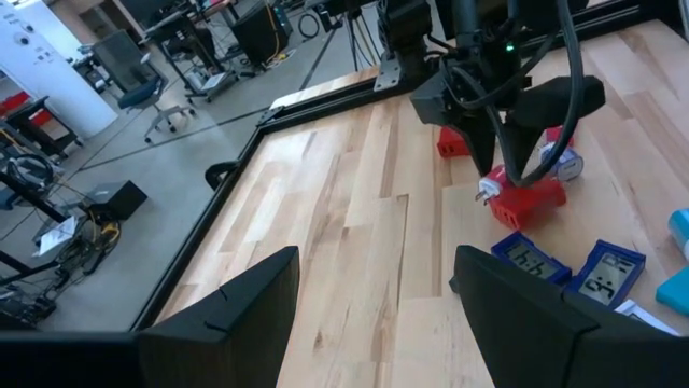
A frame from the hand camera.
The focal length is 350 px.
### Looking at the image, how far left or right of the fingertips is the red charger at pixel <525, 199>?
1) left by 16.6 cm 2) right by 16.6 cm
2) right by 16.6 cm

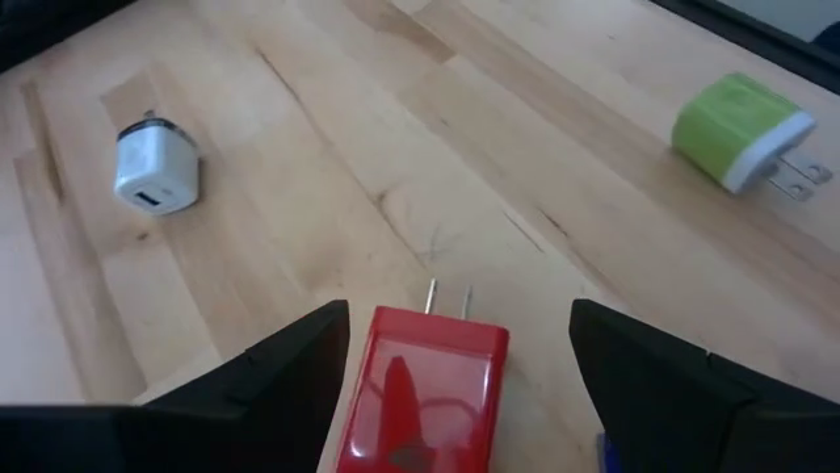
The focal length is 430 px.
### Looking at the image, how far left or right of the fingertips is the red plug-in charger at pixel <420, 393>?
left by 1.1 cm

